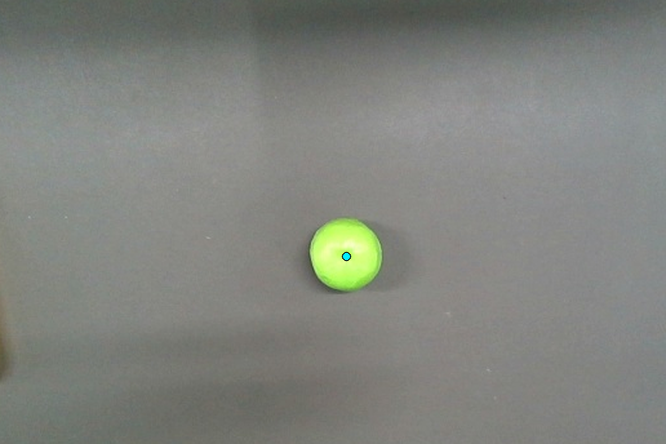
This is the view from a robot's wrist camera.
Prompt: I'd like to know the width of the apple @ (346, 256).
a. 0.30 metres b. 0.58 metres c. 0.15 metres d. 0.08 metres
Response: d

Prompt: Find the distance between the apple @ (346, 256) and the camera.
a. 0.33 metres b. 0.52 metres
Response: b

